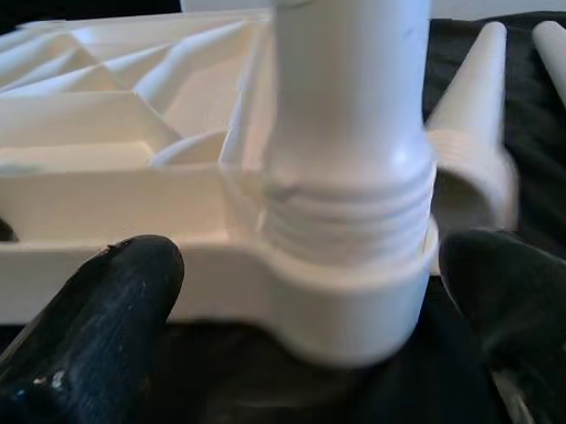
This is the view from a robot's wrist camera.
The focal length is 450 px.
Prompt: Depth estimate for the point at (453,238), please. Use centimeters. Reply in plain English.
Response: The depth is 9.2 cm.

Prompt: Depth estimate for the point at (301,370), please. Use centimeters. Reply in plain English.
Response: The depth is 11.4 cm.

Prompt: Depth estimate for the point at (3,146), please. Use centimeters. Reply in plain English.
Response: The depth is 22.8 cm.

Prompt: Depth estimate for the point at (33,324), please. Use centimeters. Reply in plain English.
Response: The depth is 6.5 cm.

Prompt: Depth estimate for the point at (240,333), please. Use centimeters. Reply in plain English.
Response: The depth is 12.2 cm.

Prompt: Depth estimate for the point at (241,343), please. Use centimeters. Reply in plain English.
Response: The depth is 12.1 cm.

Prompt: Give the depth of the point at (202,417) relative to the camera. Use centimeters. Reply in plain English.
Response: The depth is 10.6 cm.

